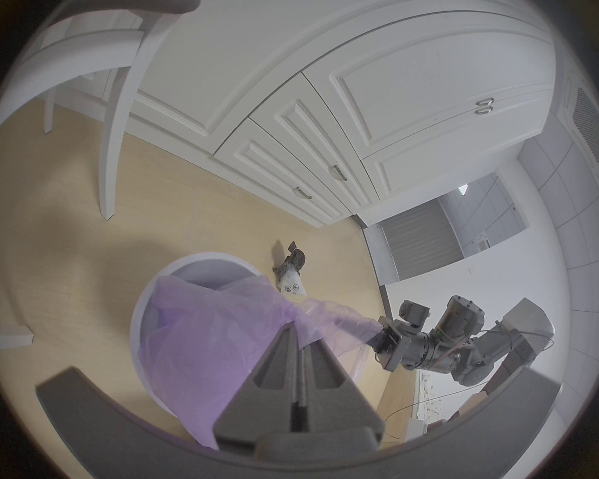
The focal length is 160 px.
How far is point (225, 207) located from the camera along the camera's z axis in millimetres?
553

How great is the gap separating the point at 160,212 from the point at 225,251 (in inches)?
8.82

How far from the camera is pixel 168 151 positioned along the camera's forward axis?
0.411 meters

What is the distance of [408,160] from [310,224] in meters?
0.660

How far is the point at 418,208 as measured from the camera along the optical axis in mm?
5690

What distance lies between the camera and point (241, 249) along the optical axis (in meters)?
0.552

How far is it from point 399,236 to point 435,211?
1.927 meters

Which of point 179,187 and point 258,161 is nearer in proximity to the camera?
point 179,187

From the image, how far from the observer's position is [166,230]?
0.358 metres

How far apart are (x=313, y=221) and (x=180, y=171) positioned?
2.469 ft

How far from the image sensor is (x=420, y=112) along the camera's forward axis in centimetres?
38.9

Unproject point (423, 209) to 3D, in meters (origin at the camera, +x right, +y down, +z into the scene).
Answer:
(5.228, -1.264, 5.901)

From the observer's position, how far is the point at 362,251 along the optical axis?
205.1 cm

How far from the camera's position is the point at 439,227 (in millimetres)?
5358

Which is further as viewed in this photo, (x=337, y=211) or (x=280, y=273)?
(x=337, y=211)

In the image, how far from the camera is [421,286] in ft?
6.026

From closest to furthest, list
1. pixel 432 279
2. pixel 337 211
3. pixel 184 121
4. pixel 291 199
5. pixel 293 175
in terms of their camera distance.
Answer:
1. pixel 184 121
2. pixel 293 175
3. pixel 291 199
4. pixel 337 211
5. pixel 432 279

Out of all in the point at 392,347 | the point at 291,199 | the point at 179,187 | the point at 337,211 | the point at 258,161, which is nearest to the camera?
the point at 392,347

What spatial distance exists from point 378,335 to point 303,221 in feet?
2.792

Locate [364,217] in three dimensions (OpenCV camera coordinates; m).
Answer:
(0.937, -0.315, 2.271)

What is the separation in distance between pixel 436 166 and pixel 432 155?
11.4 centimetres

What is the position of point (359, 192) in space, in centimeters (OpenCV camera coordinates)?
(30.5, -23.6, 79.0)
